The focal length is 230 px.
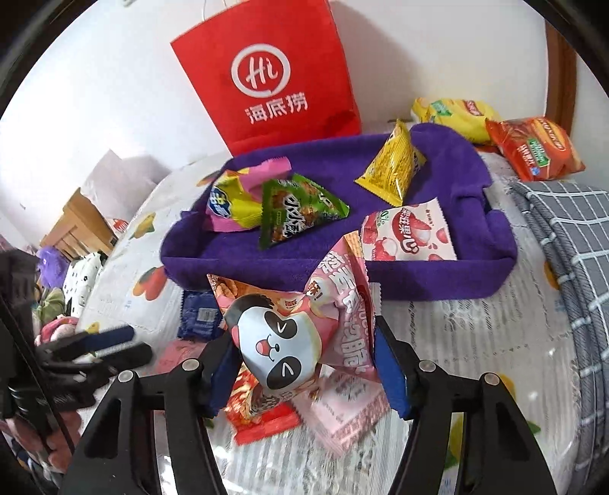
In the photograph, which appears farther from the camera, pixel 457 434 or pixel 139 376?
pixel 139 376

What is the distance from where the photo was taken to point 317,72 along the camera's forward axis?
0.777 feet

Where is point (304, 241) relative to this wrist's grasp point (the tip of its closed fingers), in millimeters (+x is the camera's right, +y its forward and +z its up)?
(-5, 92, 54)

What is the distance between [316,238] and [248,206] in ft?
0.256

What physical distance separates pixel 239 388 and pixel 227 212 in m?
0.173

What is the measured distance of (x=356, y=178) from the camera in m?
0.262

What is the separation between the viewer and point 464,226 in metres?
0.160

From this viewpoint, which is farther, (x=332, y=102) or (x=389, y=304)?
(x=332, y=102)

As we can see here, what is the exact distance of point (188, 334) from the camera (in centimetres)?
18.2

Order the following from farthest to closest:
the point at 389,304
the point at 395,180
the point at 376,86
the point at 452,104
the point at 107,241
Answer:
1. the point at 107,241
2. the point at 376,86
3. the point at 452,104
4. the point at 395,180
5. the point at 389,304

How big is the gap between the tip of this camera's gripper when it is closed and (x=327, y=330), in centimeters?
3.5

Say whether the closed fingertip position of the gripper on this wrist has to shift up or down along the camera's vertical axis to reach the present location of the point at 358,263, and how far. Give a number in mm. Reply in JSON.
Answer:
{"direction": "up", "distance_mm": 35}

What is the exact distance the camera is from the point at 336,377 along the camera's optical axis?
0.414ft

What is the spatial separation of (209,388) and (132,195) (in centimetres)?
61.3

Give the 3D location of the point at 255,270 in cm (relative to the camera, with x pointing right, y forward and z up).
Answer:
(-4.1, 17.7, -0.9)

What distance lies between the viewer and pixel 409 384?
0.211ft

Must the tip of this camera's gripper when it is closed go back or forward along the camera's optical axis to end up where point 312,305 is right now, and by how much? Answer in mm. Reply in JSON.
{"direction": "back", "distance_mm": 32}

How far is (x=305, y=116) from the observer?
0.295 meters

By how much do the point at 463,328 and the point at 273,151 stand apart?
31.1 cm

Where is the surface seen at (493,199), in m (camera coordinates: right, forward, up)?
(0.204, 0.195, 0.067)

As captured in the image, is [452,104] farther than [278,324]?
Yes

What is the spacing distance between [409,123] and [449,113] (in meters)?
0.101

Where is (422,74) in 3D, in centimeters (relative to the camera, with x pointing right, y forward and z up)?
(20.1, 28.3, 33.0)

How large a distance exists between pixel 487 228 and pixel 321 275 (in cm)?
13.5

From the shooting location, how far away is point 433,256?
16.2 cm

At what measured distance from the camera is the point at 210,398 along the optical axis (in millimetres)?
62

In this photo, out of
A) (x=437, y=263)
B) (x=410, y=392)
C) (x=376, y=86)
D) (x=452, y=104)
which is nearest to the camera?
(x=410, y=392)
